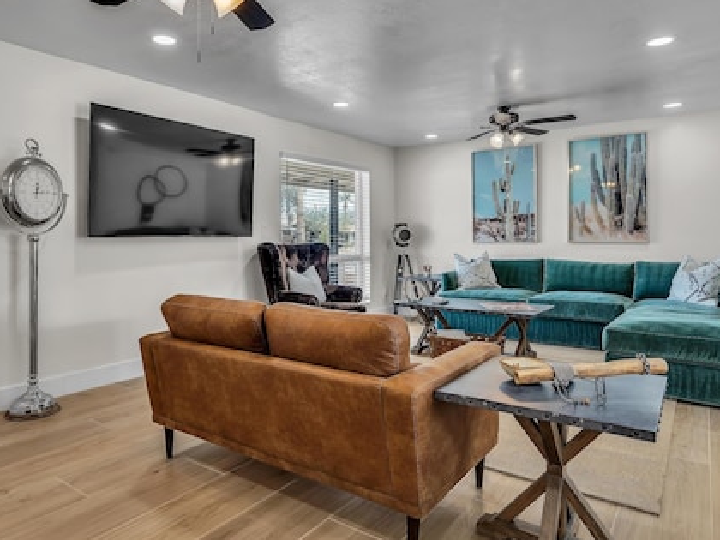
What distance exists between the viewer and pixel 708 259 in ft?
18.3

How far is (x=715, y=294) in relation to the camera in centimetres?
487

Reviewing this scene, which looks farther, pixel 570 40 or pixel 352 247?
pixel 352 247

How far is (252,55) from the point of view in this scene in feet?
11.3

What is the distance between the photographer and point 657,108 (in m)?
5.29

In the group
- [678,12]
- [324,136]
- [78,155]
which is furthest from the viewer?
[324,136]

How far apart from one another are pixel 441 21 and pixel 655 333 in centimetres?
265

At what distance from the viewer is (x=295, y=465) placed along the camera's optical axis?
2.15 metres

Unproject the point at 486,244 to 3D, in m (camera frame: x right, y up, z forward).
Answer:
(1.64, 0.36, 6.85)

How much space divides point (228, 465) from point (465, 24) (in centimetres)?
283

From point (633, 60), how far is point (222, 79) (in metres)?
3.12

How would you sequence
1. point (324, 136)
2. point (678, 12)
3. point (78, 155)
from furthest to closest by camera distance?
point (324, 136), point (78, 155), point (678, 12)

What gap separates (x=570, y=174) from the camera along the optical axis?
6.18m

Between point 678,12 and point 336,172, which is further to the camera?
point 336,172

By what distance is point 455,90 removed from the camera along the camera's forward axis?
443 cm

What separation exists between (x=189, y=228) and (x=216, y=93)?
49.1 inches

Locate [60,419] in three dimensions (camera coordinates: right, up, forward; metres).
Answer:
(-1.91, -0.95, 3.16)

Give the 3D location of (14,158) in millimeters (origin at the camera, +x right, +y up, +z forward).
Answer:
(-2365, 760, 3242)

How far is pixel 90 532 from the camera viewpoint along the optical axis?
2.01 meters

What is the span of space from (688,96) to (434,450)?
4.62 meters

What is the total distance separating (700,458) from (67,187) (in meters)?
4.27

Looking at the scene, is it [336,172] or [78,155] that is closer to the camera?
[78,155]

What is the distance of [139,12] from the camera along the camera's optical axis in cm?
273
